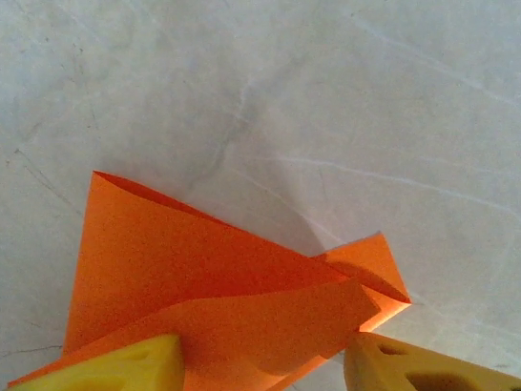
the paper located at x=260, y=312 distance from viewpoint:
9 cm
